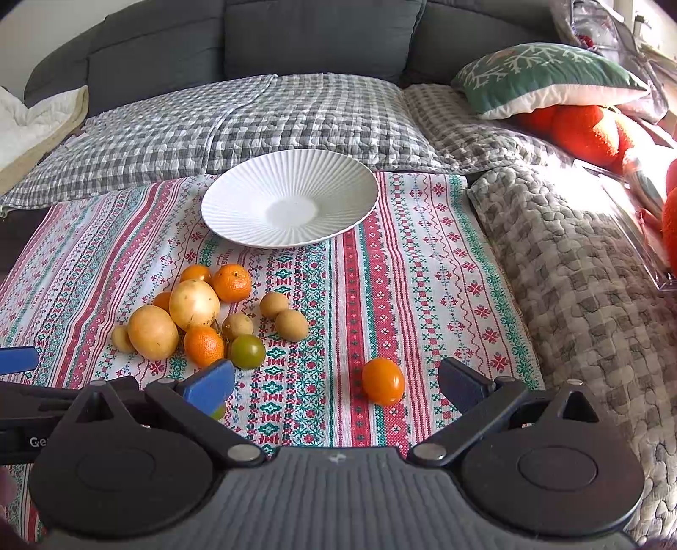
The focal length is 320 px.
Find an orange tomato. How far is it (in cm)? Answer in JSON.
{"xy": [383, 380], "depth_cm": 21.8}
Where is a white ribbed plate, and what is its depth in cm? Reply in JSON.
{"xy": [290, 198], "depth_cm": 39.8}
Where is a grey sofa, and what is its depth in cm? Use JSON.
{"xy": [295, 38], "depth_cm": 66.6}
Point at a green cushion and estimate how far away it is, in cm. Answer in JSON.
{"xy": [546, 76], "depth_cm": 34.2}
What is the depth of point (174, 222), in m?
0.366
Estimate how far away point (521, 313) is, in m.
0.289
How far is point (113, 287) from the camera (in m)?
0.300
